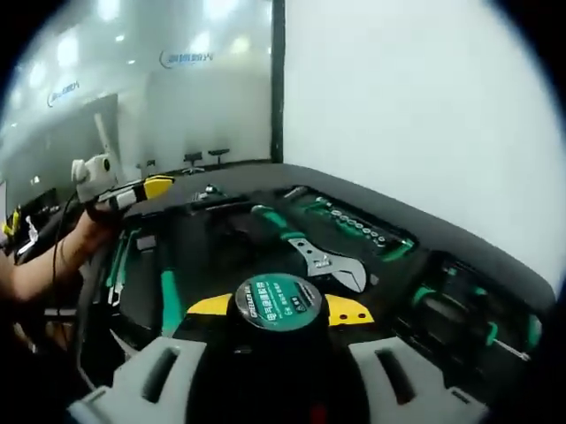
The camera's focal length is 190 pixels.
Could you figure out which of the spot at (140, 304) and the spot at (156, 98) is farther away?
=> the spot at (156, 98)
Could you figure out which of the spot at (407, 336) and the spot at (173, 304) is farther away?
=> the spot at (173, 304)
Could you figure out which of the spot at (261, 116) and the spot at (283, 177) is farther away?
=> the spot at (261, 116)
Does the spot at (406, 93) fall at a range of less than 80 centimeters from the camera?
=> yes
